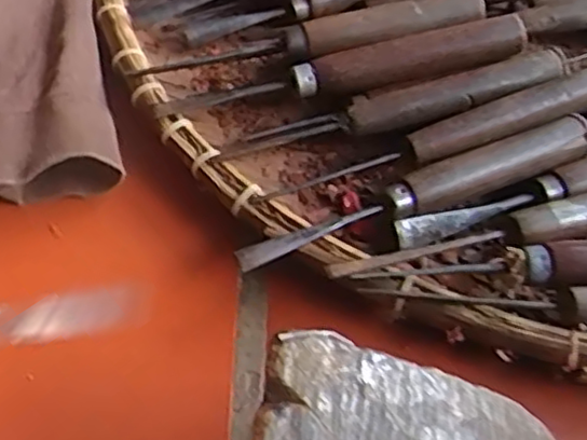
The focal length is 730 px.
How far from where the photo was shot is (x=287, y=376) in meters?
0.198

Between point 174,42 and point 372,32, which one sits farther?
point 174,42

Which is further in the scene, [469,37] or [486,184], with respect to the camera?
[469,37]

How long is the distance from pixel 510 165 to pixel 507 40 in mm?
70

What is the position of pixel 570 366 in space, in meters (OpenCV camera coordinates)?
(0.103, 0.054, 0.267)

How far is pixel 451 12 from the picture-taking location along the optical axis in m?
0.355

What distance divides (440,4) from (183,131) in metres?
0.143

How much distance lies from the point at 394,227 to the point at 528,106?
86 mm

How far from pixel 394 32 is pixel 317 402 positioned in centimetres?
21.4

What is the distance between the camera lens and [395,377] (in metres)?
0.212

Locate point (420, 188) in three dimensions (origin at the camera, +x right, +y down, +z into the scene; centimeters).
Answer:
(5.2, -1.3, 29.9)

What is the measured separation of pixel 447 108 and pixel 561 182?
0.060 metres

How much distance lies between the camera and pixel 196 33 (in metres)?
0.383

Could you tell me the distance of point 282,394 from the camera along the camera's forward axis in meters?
0.197

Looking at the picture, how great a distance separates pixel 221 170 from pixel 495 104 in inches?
4.93

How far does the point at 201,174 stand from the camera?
0.317m

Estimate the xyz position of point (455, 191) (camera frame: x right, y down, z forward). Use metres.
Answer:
(0.069, -0.012, 0.305)

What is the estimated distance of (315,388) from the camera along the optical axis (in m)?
0.198

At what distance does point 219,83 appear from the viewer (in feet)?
1.221

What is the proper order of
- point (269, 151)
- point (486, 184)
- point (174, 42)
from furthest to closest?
point (174, 42)
point (269, 151)
point (486, 184)

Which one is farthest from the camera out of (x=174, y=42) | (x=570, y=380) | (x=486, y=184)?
(x=174, y=42)

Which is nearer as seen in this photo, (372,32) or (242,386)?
(242,386)

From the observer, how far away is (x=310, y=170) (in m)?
0.338
